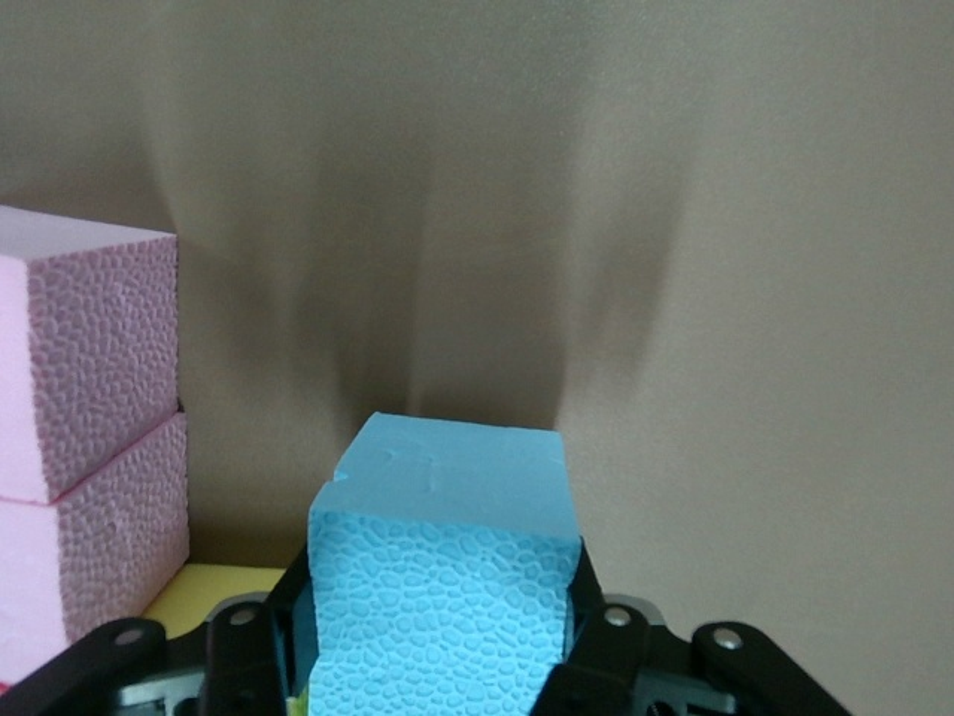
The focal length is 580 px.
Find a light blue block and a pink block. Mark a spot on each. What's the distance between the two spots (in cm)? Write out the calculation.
Light blue block: at (441, 575), depth ≈ 12.3 cm
Pink block: at (87, 290), depth ≈ 14.0 cm
Offset in the image plane ≈ 10.8 cm
Depth offset = 14.0 - 12.3 = 1.7 cm
Straight-line distance = √(offset in the image plane² + depth offset²) = √(10.8² + 1.7²) = 10.9 cm
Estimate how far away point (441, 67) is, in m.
0.158
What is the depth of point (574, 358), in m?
0.183
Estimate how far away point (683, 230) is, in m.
0.170
